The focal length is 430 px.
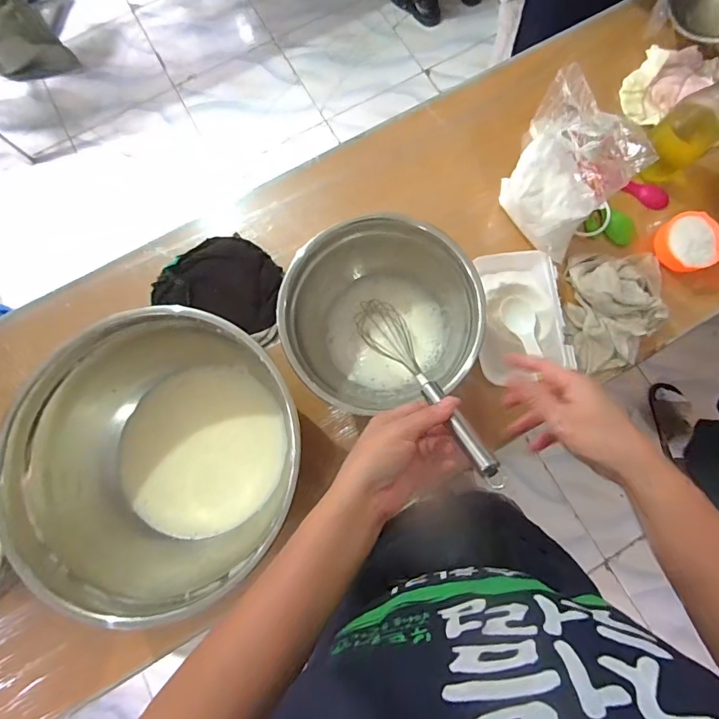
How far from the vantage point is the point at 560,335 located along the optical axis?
0.527 meters

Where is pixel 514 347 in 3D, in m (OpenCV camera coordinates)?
(0.191, -0.017, 0.520)

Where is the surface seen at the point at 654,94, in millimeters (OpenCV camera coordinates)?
(421, -378, 559)

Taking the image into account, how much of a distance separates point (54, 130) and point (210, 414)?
150.5cm

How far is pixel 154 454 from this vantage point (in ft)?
1.799

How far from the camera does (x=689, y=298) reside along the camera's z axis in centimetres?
55.3

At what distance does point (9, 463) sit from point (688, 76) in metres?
0.934

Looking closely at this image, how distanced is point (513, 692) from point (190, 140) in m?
1.648

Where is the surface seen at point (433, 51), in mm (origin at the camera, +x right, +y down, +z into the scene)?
(264, -1094, 1427)

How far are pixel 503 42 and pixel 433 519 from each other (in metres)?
0.919

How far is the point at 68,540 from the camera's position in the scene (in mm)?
459

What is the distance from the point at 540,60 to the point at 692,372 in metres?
0.927

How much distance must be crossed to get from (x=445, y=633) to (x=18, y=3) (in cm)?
190.3

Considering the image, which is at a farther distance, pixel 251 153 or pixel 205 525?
pixel 251 153

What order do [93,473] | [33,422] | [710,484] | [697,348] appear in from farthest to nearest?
[697,348], [710,484], [93,473], [33,422]

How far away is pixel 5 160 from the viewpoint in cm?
141.5

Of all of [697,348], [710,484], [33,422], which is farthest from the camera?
[697,348]

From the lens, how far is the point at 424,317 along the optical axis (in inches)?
21.38

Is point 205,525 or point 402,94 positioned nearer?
point 205,525

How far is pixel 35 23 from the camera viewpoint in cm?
130.4

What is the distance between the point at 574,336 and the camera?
0.538 m

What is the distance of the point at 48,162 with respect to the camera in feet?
4.652
